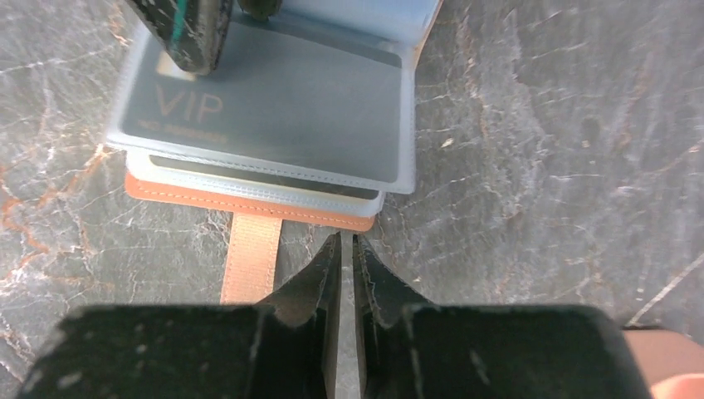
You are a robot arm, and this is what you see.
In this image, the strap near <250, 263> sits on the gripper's left.
